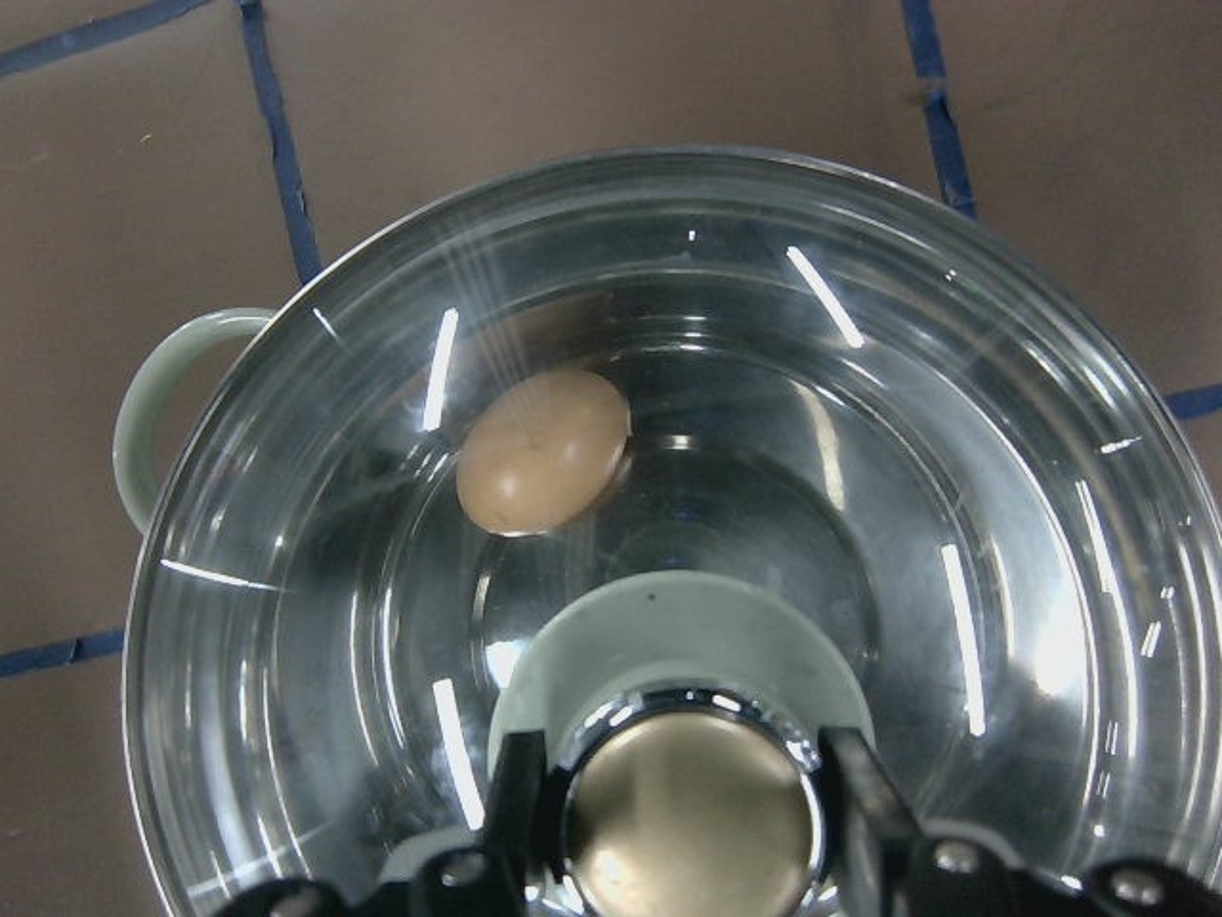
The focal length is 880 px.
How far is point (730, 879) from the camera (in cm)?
13.9
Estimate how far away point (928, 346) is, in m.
0.21
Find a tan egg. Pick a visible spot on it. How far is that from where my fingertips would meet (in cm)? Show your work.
Where the fingertips would meet: at (682, 784), depth ≈ 16.0 cm
Tan egg: at (541, 457), depth ≈ 25.7 cm
Forward = object depth − fingertip depth = 25.7 − 16.0 = 9.7 cm
Right of the fingertips ≈ -3.4 cm
Down from the fingertips ≈ -5.9 cm
Total distance = √(forward² + right² + down²) = √(9.7² + (-3.4)² + (-5.9)²) = 11.9 cm
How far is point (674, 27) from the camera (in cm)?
32.4
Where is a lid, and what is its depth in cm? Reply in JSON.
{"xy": [881, 430], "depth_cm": 24.5}
